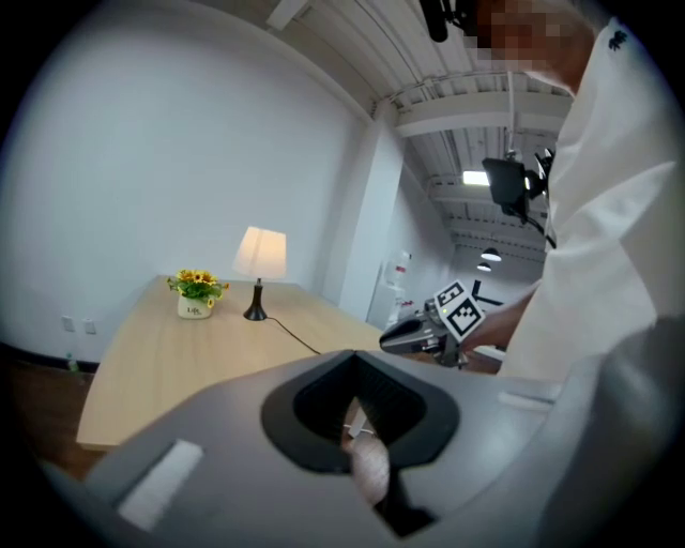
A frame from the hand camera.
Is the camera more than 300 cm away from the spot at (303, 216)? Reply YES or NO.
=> NO.
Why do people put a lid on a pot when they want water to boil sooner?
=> The lid traps heat and steam, so the water warms up faster.
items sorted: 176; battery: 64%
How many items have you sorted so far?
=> 176 items
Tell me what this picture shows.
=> It shows a wide-angle view past a gripper toward a wooden table with a glowing lamp and potted yellow flowers, with a person in white on the right.
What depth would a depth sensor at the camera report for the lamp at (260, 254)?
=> 50.4 cm.
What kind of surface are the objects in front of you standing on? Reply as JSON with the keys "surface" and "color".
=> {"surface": "wooden table", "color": "light tan"}
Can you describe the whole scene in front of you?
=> A light wooden table stands against a pale wall, holding a lit lamp with a dark base and a pot of yellow flowers. On the right, a person in a white top is beside a hand-held device carrying black-and-white square markers. The room behind has a white beamed ceiling with lights hanging from it.
